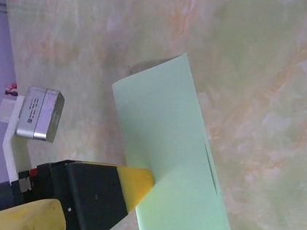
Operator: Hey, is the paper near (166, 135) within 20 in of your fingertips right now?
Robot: yes
